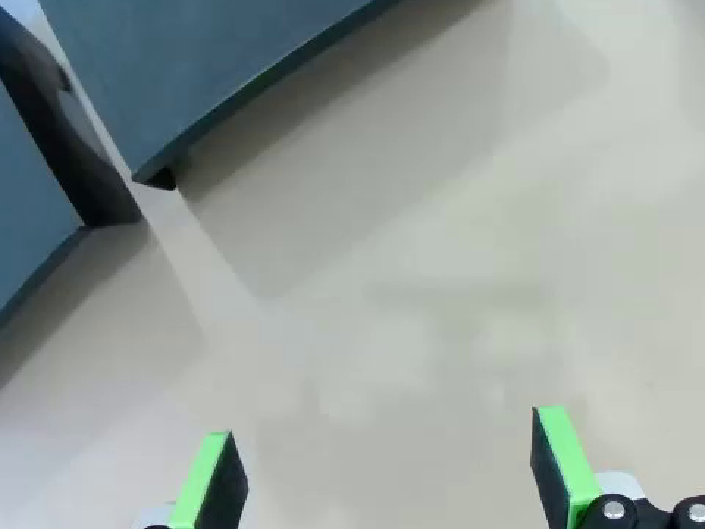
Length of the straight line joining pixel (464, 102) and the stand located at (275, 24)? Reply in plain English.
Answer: ~10.2 centimeters
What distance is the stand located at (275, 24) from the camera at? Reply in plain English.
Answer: 20.7 centimeters or so.
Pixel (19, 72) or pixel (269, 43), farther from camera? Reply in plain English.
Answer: pixel (19, 72)
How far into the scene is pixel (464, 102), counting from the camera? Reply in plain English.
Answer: I'd estimate 25.5 centimeters.
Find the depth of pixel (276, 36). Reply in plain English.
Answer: Pixel (276, 36) sits about 20.8 centimeters away.
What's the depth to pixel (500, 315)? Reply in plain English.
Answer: 23.9 centimeters, roughly.
